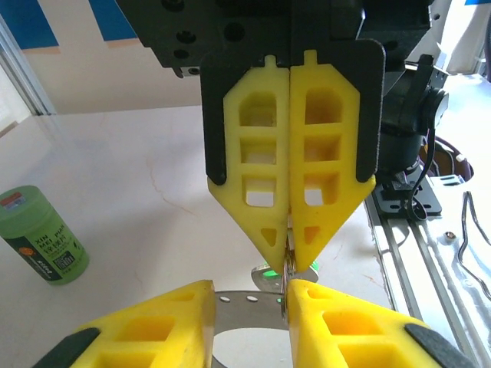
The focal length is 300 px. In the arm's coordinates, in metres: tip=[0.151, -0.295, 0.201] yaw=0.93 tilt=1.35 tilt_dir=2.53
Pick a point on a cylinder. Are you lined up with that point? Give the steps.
Cylinder: pixel (44, 234)
Where the gripper would land if lowered vertically: below the image
Error right in the image ≈ -0.216 m
Error up in the image ≈ 0.144 m
Image right, in the arm's axes = (cos(yaw), sin(yaw)) = (cos(0.93), sin(0.93)) = (0.598, 0.802)
Image up, in the arm's axes = (-sin(yaw), cos(yaw)) = (-0.802, 0.598)
Move = error right × image right + error up × image up = -0.216 × (0.598, 0.802) + 0.144 × (-0.802, 0.598) = (-0.245, -0.087) m
Target = tip + move = (0.151, -0.295) + (-0.245, -0.087) = (-0.094, -0.382) m
Distance to move = √((-0.245)² + (-0.087)²) = 0.260 m
Lined up (within 0.02 m)? 0.260 ≥ 0.02, so no
